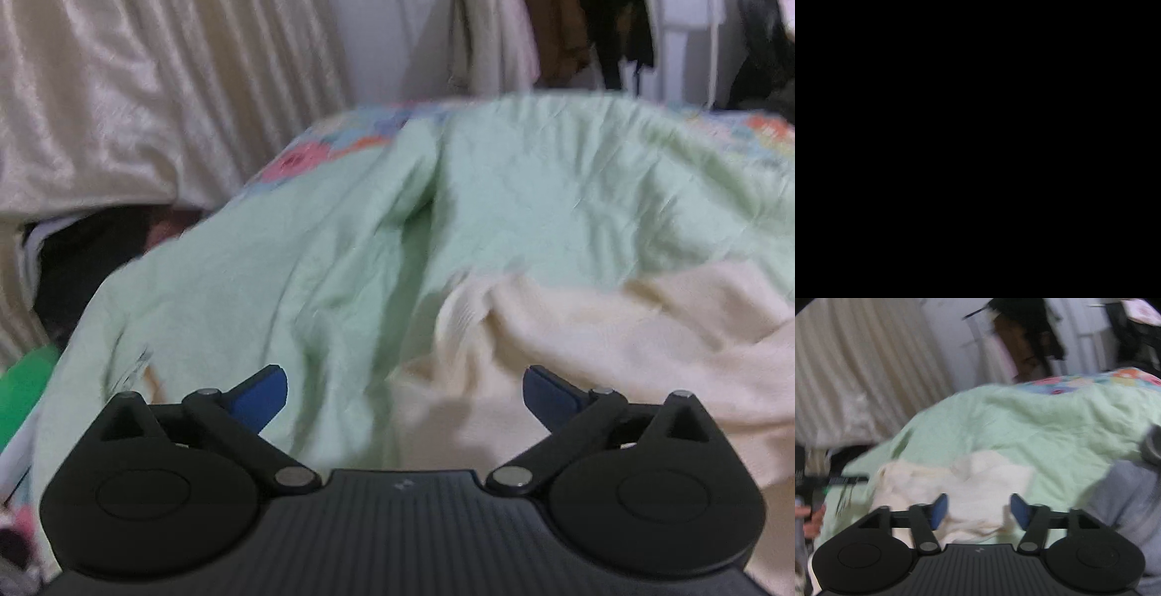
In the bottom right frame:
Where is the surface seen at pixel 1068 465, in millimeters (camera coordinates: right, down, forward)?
(144, 21, 245)

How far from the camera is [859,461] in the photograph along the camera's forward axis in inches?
22.75

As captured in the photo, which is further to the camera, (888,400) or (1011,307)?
(888,400)

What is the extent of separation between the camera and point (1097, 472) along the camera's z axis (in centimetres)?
21.3

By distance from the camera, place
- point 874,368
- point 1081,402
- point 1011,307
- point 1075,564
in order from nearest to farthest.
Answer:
point 1075,564 → point 1081,402 → point 1011,307 → point 874,368

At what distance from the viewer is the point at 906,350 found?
3.841ft

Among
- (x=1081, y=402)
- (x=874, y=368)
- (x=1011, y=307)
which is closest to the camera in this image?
(x=1081, y=402)

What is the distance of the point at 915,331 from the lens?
1.173 m

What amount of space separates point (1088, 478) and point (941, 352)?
1.530 meters

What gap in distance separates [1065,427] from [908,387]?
1.279 m

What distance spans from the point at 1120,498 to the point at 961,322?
4.758 ft

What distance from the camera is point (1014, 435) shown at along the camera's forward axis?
12.90 inches

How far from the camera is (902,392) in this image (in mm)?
1204

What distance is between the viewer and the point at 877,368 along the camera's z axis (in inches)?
40.23

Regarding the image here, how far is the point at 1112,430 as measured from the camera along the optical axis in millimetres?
226

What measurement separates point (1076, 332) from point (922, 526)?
1330 millimetres

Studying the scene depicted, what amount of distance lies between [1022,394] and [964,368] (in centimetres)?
117.9

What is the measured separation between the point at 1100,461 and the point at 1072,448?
2.24 inches

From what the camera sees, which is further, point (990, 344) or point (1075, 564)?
point (990, 344)

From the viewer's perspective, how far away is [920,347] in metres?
1.242

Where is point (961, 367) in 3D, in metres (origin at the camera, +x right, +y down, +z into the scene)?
(-0.140, -0.732, 1.353)

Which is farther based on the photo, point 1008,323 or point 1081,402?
point 1008,323

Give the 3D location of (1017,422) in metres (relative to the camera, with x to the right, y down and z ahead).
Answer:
(0.084, -0.063, 0.353)
